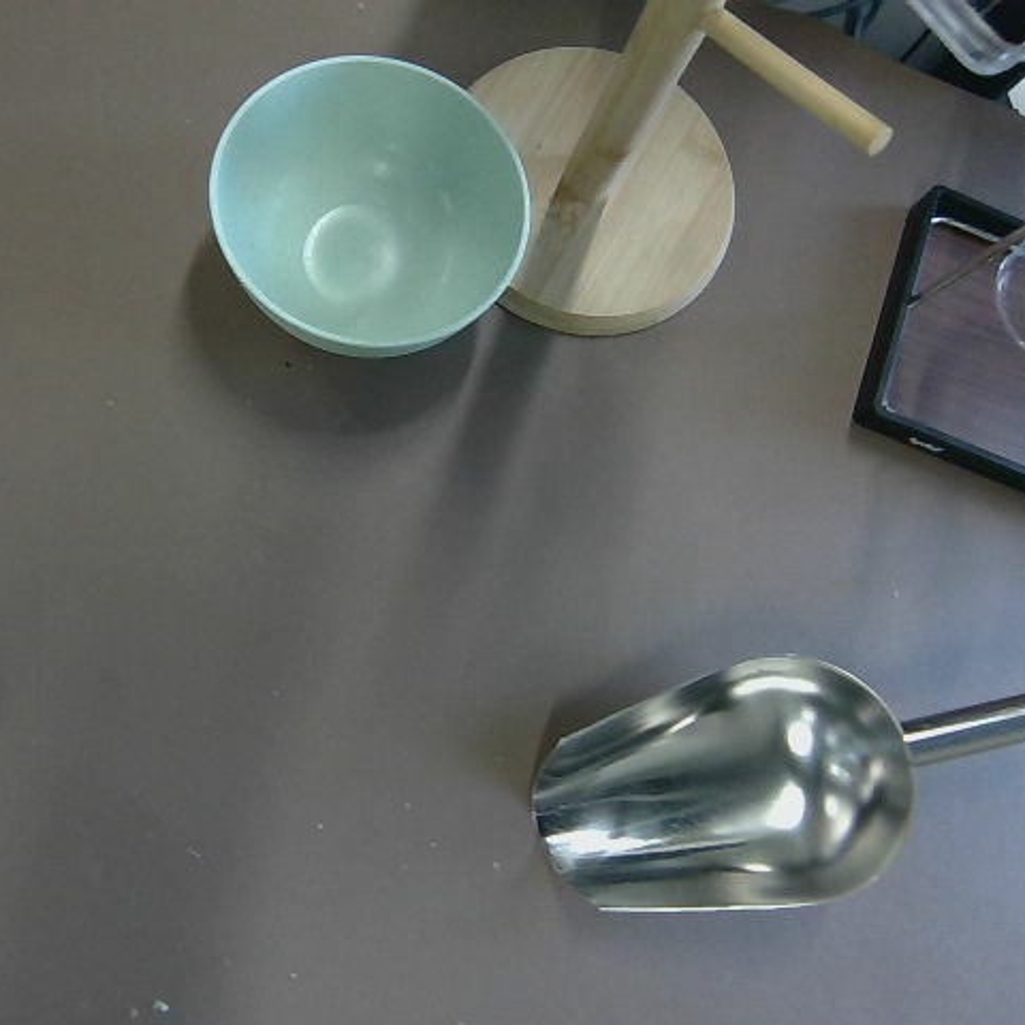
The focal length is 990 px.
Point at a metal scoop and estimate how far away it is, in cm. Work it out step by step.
Location: (748, 789)
Edges: (803, 658), (803, 904)
Size in the image = 904 - 658 = 246 px
Actual size ≈ 9.7 cm
Distance = focal length · actual size / size in the image = 990 · 9.7 / 246 = 39.0 cm
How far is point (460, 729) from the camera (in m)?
0.423
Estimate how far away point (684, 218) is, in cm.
47.7
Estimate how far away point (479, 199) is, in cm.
43.8
